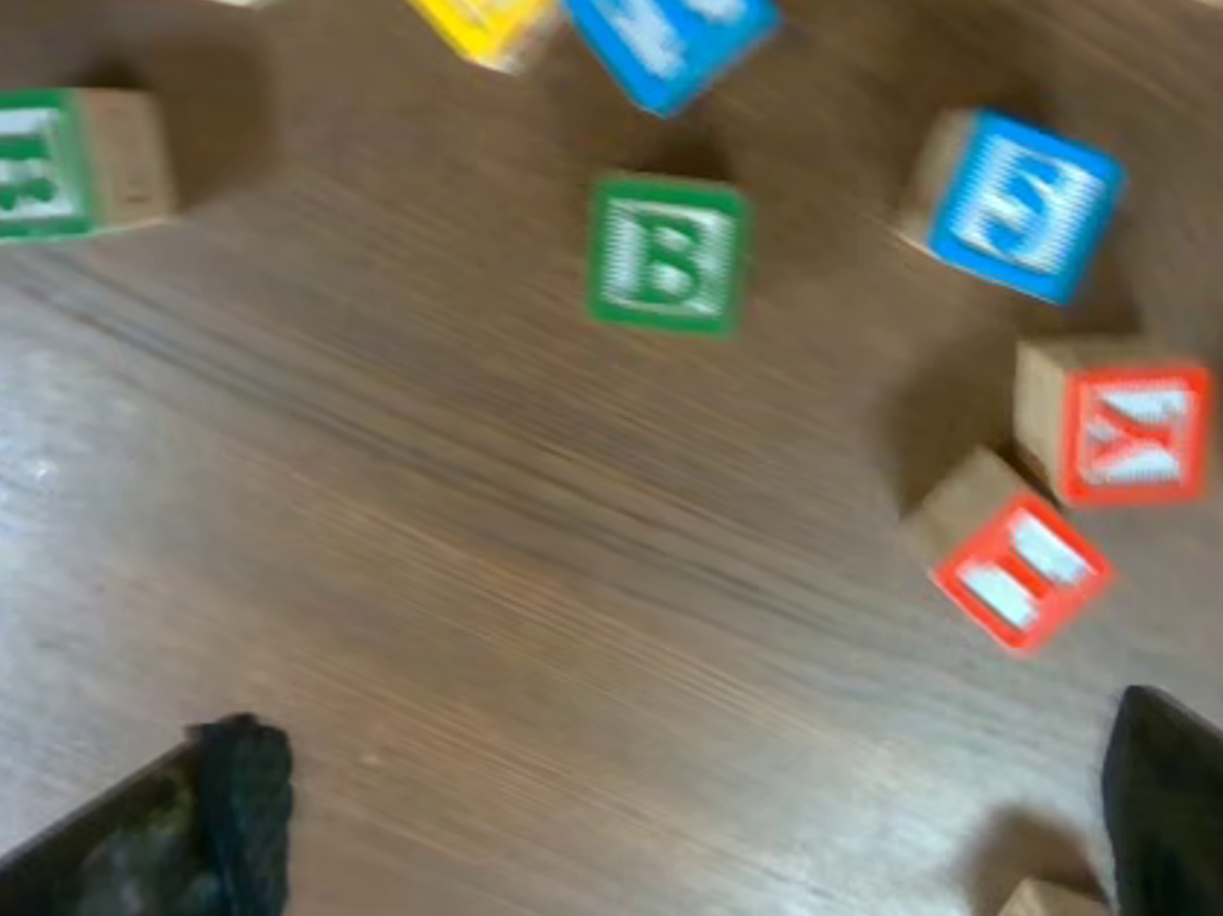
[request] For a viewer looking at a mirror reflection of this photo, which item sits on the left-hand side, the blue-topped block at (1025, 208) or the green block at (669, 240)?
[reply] The blue-topped block.
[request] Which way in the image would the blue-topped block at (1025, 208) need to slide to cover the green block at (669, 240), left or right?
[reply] Left.
